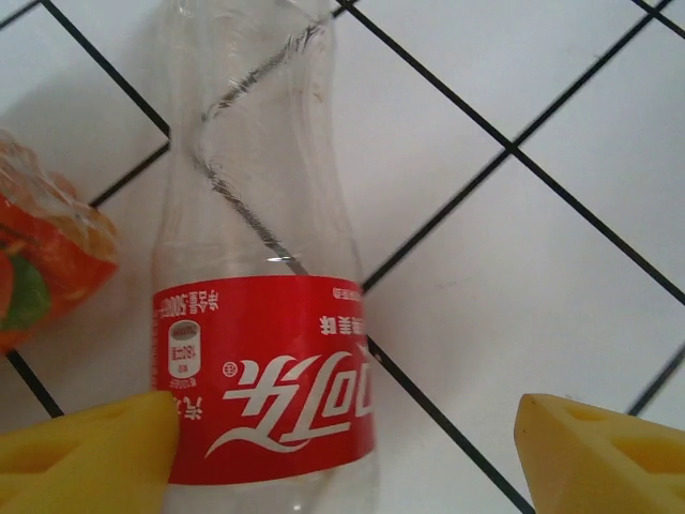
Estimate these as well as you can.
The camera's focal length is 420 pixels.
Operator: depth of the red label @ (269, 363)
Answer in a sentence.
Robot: The distance between the lens and the red label @ (269, 363) is 9.6 cm.
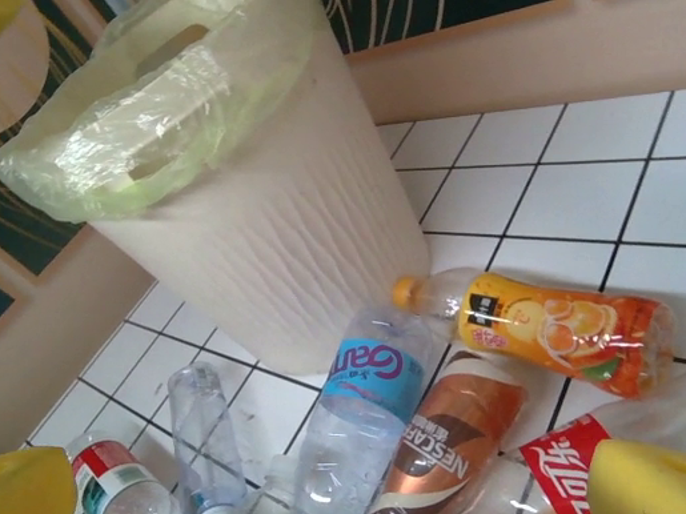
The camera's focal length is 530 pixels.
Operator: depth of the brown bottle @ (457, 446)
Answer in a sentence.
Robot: The distance between the lens and the brown bottle @ (457, 446) is 32.8 cm.
